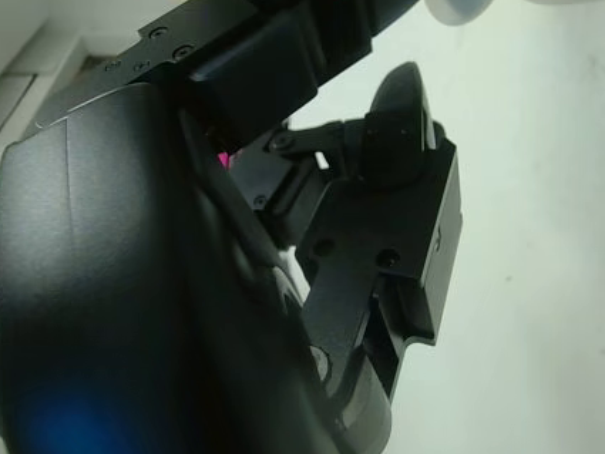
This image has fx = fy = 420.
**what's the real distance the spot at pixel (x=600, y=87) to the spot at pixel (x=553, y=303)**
3.5 inches

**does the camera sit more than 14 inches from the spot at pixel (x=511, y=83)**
nope

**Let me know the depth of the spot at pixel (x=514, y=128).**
7.6 inches

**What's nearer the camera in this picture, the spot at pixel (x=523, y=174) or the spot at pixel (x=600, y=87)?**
the spot at pixel (x=600, y=87)

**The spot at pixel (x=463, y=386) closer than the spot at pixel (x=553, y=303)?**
nope

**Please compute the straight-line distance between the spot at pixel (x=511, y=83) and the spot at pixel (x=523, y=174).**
1.7 inches

